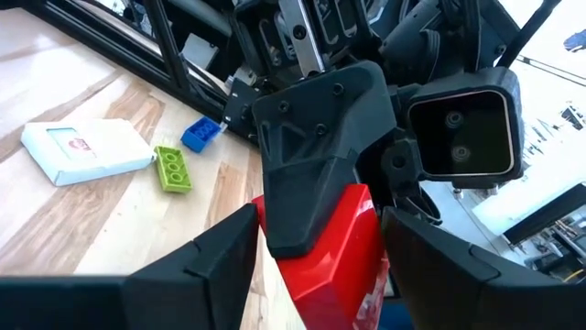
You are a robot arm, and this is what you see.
from the fingertips, is the green brick at pixel [171, 169] under 500 mm away yes
How far does the camera sit from the blue brick at pixel [202, 131]? 425 mm
Give the lateral move that would center the gripper on the blue brick at pixel [202, 131]. left by 140 mm
